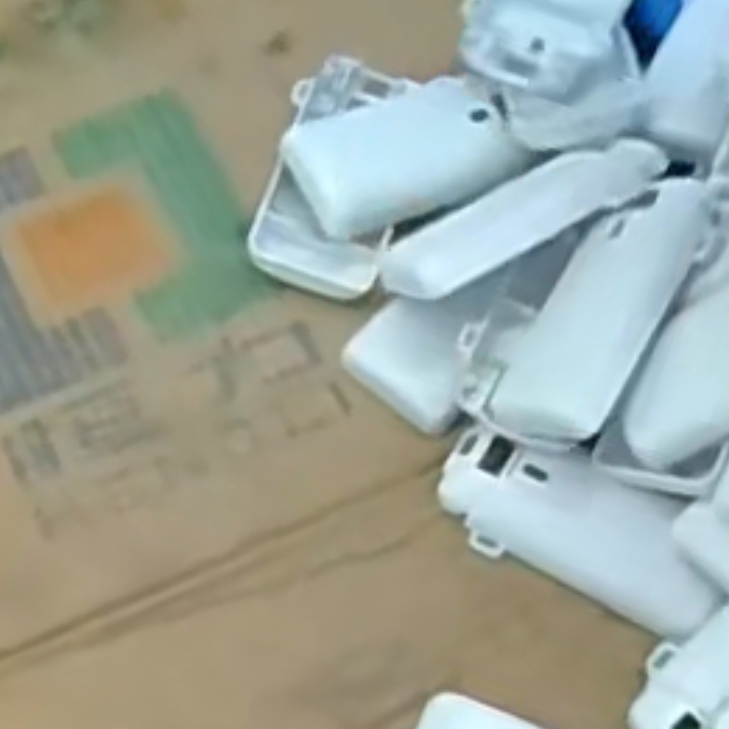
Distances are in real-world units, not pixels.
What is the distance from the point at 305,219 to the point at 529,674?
170 millimetres

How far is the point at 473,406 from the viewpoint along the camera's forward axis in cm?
50.0

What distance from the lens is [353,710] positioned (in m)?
0.473

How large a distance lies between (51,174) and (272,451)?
13.4 cm

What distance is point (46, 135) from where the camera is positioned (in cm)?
56.5

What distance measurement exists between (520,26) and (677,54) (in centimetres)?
5.4

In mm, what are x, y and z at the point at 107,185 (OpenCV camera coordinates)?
(-92, -64, 555)

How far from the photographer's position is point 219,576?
49.5 centimetres

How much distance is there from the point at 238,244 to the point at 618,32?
15.0 cm

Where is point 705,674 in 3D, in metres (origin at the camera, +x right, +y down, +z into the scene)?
(0.099, 0.091, 0.464)

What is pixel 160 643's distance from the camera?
48.4 centimetres

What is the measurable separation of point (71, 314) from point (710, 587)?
0.746ft

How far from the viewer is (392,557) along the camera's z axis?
500 mm

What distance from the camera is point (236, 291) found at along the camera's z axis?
21.08 inches

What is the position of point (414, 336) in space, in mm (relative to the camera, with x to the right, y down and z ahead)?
(16, -9, 525)

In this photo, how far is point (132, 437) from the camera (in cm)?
51.5

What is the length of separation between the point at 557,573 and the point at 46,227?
21.3 cm

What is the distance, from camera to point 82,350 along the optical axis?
20.76 inches
